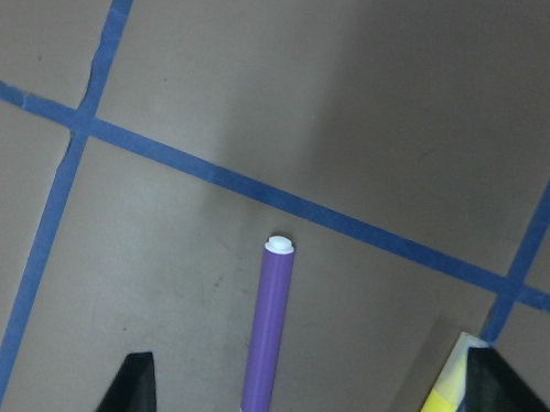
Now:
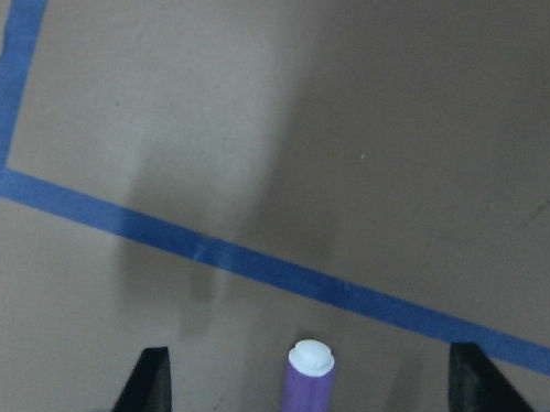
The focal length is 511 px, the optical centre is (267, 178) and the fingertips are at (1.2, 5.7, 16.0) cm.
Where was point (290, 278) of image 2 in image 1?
[267, 195]
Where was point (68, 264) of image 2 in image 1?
[128, 181]
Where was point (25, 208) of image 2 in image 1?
[104, 143]
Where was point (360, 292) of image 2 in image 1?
[312, 206]
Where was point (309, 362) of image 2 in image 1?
[278, 247]
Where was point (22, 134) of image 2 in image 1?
[107, 97]
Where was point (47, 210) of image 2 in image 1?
[118, 145]
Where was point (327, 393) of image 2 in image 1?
[289, 269]
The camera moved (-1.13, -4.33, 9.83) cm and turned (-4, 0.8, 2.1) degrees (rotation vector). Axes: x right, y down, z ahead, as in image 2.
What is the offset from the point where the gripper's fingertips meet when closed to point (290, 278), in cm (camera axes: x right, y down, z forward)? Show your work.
Same point in image 1: (267, 195)
Lens distortion: small
Corrected for the turn = (267, 195) rotated by (4, -0.8, -2.1) degrees = (260, 159)
Parallax in y = 159 − 278 = -119 px
Pixels from centre = 159 − 178 = -19 px
Depth = (focal length × move down − pixels from centre × move ahead) ÷ parallax = (511 × (-4.33) − (-19) × 9.83) ÷ (-119) = (-2212.63 − (-186.77)) ÷ (-119) = -2025.86 ÷ (-119) = 17.0 cm
Right of the camera = (x − centre x) × depth ÷ focal length = (290 − 267) × 17.0 ÷ 511 = 0.8 cm
Down from the camera = (y − centre y) × depth ÷ focal length = (278 − 178) × 17.0 ÷ 511 = 3.3 cm
From the fingertips = (right, down, depth) − fingertips = (0.8, 3.3, 17.0) − (1.2, 5.7, 16.0) = (-0.4, -2.4, 1.0) cm
Between the fingers? no
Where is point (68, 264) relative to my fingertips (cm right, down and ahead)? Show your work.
Same point in image 1: (128, 181)
Lens distortion: small
Corrected for the turn = (128, 181) rotated by (4, -0.8, -2.1) degrees = (120, 150)
Parallax in y = 150 − 264 = -114 px
Pixels from centre = 150 − 178 = -28 px
Depth = (focal length × move down − pixels from centre × move ahead) ÷ parallax = (511 × (-4.33) − (-28) × 9.83) ÷ (-114) = (-2212.63 − (-275.24)) ÷ (-114) = -1937.39 ÷ (-114) = 17.0 cm
Right of the camera = (x − centre x) × depth ÷ focal length = (68 − 267) × 17.0 ÷ 511 = -6.6 cm
Down from the camera = (y − centre y) × depth ÷ focal length = (264 − 178) × 17.0 ÷ 511 = 2.9 cm
From the fingertips = (right, down, depth) − fingertips = (-6.6, 2.9, 17.0) − (1.2, 5.7, 16.0) = (-7.8, -2.8, 1.0) cm
Between the fingers? no
